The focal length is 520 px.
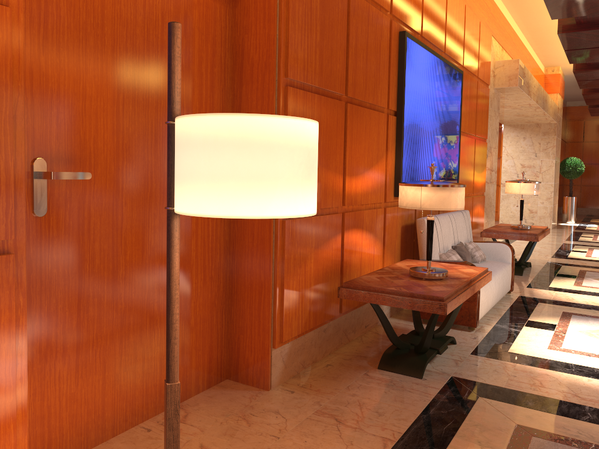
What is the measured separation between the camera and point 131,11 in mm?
2532

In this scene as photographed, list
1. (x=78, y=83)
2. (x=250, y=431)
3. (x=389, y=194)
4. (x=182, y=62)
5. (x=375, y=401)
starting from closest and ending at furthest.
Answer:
(x=78, y=83)
(x=250, y=431)
(x=182, y=62)
(x=375, y=401)
(x=389, y=194)

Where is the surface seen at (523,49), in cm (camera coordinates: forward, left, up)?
(1038, -449, 308)

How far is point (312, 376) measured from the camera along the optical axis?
339 centimetres

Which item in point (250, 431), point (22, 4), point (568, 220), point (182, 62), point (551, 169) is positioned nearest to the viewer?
point (22, 4)

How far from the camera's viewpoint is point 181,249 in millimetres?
2907

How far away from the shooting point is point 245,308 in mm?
3211

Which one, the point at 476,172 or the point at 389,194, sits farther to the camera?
the point at 476,172

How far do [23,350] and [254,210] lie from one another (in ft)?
4.24

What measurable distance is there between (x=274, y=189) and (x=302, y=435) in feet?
6.70

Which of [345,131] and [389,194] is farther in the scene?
[389,194]

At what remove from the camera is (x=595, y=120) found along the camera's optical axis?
18.8m

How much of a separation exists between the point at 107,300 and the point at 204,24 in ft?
5.30

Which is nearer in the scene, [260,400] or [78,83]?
[78,83]

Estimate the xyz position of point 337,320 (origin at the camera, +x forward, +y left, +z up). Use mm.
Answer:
(3900, -288, -880)

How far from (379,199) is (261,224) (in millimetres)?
1538

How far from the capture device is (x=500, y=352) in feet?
12.9

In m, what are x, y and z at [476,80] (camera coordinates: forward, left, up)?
(7.03, -2.40, 1.67)

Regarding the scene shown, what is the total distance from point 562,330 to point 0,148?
454cm

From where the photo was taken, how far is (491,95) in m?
8.08

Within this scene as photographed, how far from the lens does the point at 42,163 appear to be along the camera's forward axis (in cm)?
217

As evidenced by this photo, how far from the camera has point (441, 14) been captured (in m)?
5.55

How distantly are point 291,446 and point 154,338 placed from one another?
2.96 ft
